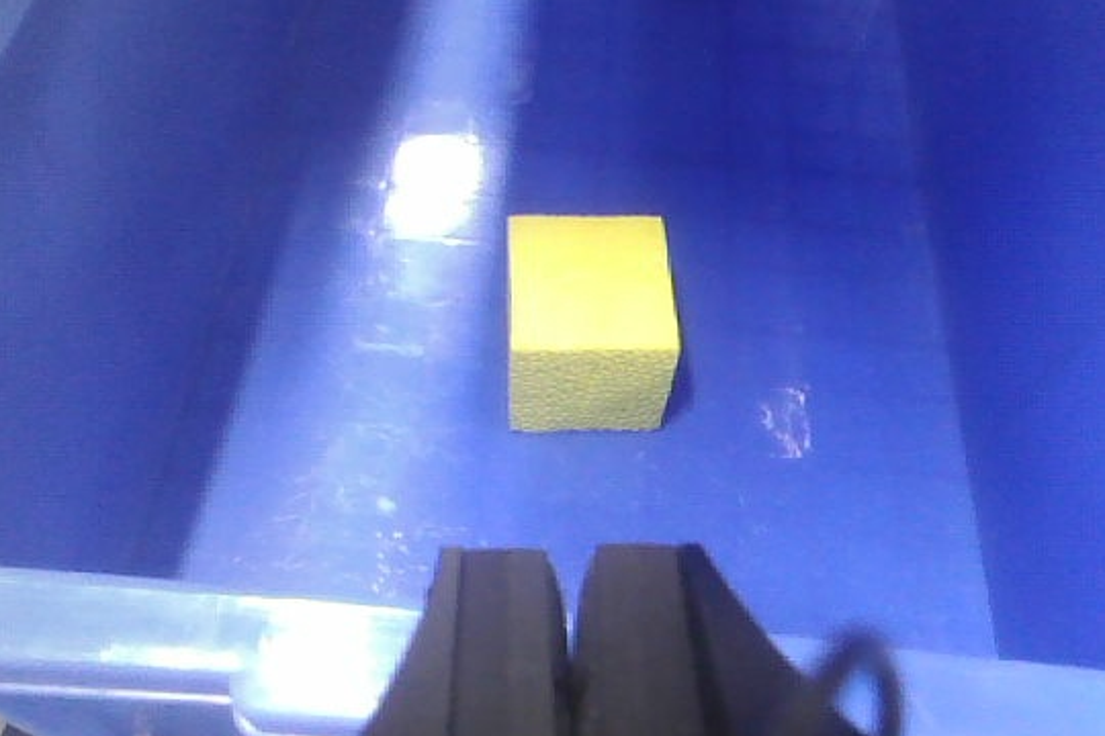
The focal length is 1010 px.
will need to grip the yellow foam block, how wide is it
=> 2.3 inches
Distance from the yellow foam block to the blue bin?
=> 6.2 inches
